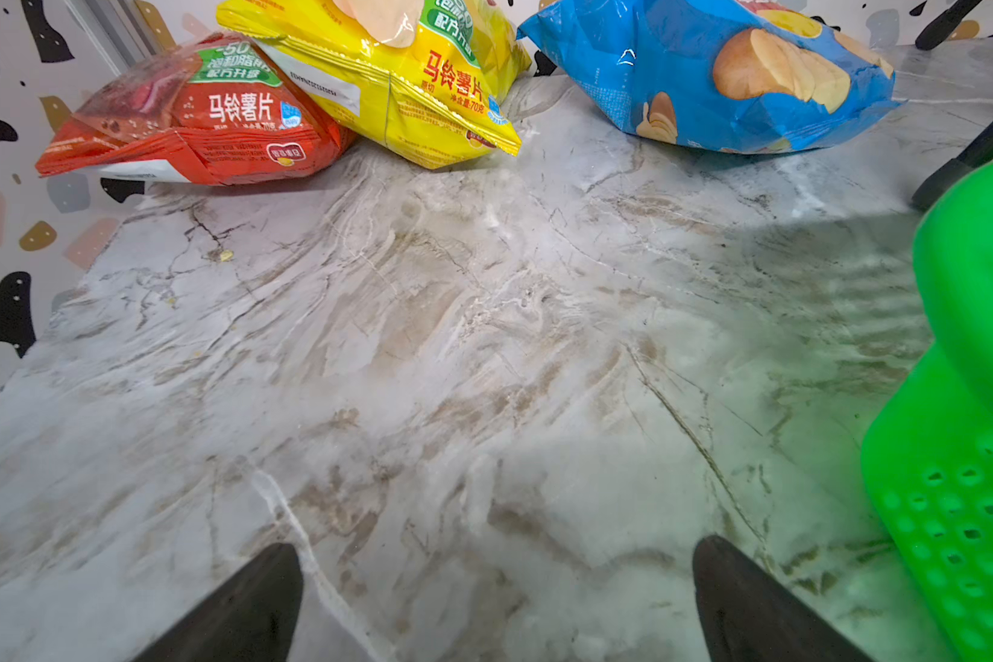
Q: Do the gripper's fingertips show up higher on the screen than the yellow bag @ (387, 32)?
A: nope
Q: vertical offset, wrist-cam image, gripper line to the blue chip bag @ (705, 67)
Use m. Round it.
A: up by 0.11
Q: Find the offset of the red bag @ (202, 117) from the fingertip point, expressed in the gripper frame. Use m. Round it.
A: left by 0.16; up by 0.08; forward by 0.19
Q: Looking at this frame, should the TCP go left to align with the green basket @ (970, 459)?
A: nope
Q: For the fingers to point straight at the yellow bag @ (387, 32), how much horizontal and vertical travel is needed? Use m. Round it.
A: left by 0.06; up by 0.12
